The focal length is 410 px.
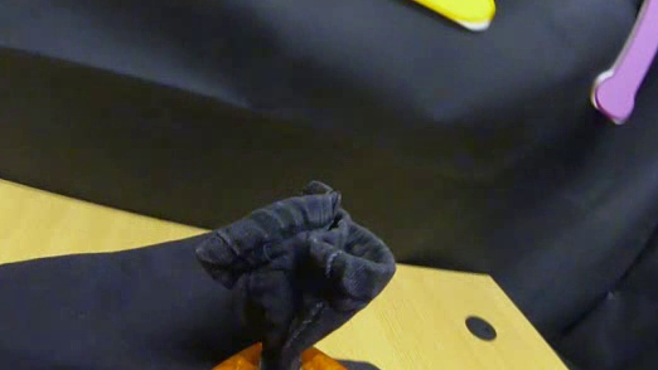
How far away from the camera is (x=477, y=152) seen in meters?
0.44

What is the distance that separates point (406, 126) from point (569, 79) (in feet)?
0.80

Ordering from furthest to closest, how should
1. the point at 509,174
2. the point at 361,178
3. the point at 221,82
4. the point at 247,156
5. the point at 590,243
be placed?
the point at 590,243 → the point at 509,174 → the point at 361,178 → the point at 247,156 → the point at 221,82

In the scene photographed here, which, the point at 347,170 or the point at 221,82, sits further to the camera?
the point at 347,170

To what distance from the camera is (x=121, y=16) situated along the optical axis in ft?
0.84

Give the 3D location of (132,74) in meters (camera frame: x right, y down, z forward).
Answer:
(-0.154, -0.100, 0.282)

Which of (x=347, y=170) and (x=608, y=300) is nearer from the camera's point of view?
(x=347, y=170)

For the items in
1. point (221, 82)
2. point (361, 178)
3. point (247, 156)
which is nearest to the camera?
point (221, 82)

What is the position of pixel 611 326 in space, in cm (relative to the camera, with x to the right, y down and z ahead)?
(60.3, 33.1, 64.6)

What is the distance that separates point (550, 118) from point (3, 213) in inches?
24.11

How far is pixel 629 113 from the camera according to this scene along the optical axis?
0.50 metres

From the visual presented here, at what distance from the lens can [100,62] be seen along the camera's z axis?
0.876 ft

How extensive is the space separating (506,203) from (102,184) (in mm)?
488

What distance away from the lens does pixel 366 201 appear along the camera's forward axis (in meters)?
0.44

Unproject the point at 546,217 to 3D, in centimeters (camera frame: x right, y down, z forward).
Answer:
(33.9, 5.6, 56.2)

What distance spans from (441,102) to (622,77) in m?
0.31

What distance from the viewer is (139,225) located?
35.9 centimetres

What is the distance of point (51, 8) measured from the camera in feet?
0.76

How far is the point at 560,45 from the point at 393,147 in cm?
25.4

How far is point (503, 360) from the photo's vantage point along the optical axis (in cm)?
42.7

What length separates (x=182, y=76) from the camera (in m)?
0.30

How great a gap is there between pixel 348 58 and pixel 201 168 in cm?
17.4
